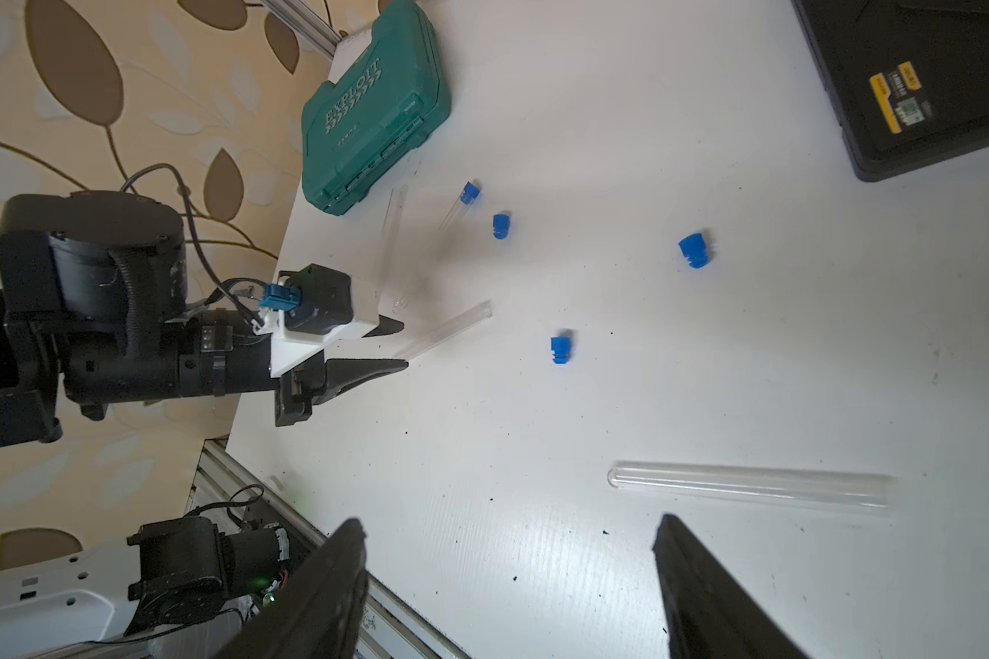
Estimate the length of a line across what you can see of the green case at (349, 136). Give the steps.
True size ≈ 25.7 cm
Edge pixels: (302, 188), (436, 41)
Size in the image = sqrt((436 - 302)^2 + (188 - 41)^2) = 199 px
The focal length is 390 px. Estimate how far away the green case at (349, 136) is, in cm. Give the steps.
Depth = focal length * true size / size in the image = 390 * 25.7 / 199 = 50.4 cm
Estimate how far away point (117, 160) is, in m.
0.55
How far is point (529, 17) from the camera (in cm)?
44.7
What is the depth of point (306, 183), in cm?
54.7
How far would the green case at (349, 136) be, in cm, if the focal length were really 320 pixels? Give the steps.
Depth = focal length * true size / size in the image = 320 * 25.7 / 199 = 41.3 cm
